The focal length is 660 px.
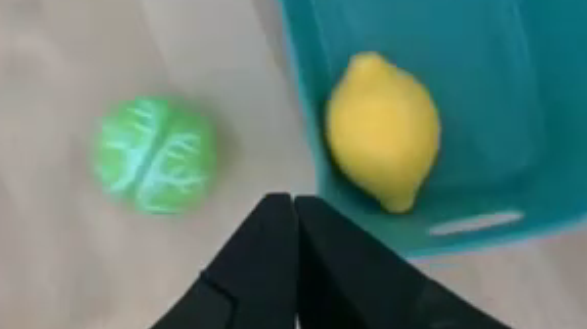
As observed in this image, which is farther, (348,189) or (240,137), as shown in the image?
(240,137)

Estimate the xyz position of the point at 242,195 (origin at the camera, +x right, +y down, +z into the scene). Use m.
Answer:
(-0.023, 0.013, 0.296)

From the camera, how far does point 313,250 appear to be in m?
0.087

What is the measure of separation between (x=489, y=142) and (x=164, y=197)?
135 millimetres

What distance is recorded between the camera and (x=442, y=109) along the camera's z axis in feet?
0.927

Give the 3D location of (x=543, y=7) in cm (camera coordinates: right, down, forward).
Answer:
(9.7, -6.2, 26.3)

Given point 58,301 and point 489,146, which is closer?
point 489,146

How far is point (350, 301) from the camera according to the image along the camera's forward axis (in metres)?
0.074

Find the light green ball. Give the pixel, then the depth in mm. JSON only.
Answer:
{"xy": [156, 156], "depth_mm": 257}

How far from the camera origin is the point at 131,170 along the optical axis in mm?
261

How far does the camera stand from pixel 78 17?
0.981 ft

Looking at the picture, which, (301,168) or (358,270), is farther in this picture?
(301,168)

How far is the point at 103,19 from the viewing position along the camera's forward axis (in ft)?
0.976

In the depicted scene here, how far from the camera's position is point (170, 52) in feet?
0.968

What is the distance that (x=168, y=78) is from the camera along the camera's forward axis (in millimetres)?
296

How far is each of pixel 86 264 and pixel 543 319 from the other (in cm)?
20.0

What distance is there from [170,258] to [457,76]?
149mm

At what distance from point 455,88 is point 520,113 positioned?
0.091 ft
